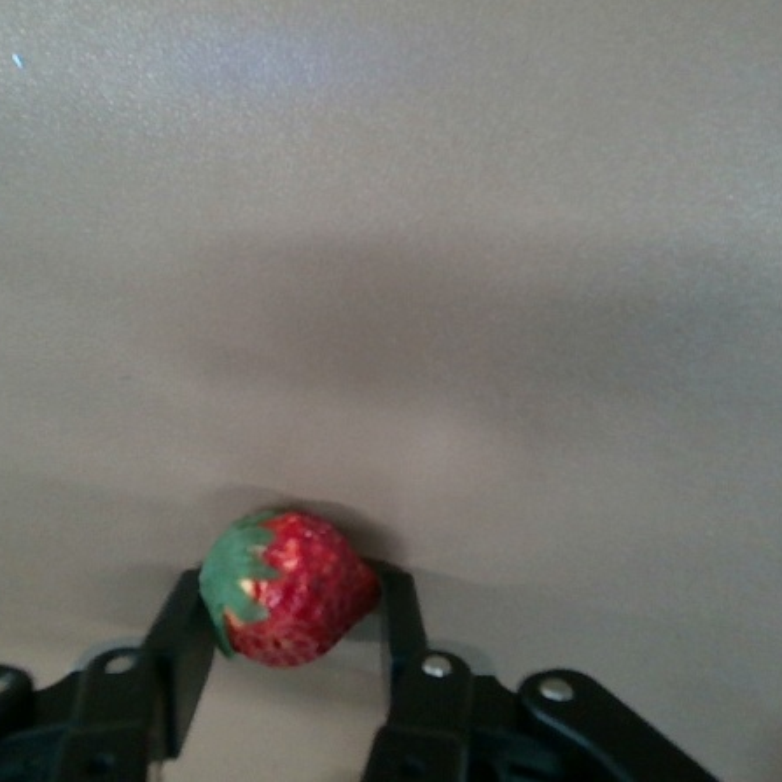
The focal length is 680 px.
Prompt: How broad is the strawberry near (x=291, y=588)?
A. 3 cm
B. 6 cm
Response: A

